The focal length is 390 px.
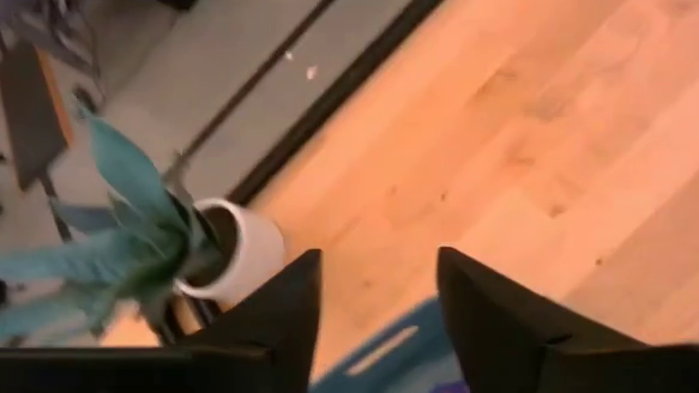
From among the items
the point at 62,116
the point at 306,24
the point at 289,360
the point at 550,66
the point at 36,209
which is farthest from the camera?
the point at 62,116

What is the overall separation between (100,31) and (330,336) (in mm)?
3030

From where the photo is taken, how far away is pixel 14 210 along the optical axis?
211.6cm

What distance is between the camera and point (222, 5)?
7.109 ft

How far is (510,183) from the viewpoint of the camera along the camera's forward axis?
0.353m

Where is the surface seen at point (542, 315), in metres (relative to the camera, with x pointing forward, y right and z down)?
(0.067, 0.034, 0.021)

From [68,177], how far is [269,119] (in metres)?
1.163

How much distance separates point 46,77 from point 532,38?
300.2cm

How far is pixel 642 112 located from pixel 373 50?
0.878 ft

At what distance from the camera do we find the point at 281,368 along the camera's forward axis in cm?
6.2

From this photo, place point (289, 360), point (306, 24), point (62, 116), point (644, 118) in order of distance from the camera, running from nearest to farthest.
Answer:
point (289, 360) → point (644, 118) → point (306, 24) → point (62, 116)

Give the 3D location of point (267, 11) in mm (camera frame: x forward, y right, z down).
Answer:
(1998, -418, -952)

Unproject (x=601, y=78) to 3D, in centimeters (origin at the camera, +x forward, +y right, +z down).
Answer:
(35.2, 22.9, -10.7)

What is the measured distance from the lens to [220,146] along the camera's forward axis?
1805 mm

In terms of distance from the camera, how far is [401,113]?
0.422 metres

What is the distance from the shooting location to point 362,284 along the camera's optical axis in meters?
0.375

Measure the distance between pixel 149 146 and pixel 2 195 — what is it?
1.017 m

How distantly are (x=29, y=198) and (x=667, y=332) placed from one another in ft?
8.827

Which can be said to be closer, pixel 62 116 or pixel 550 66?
pixel 550 66

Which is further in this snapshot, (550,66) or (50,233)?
(50,233)

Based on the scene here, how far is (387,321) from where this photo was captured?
1.163 feet

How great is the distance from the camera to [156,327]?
1.432 feet

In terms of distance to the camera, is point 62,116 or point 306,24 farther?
point 62,116
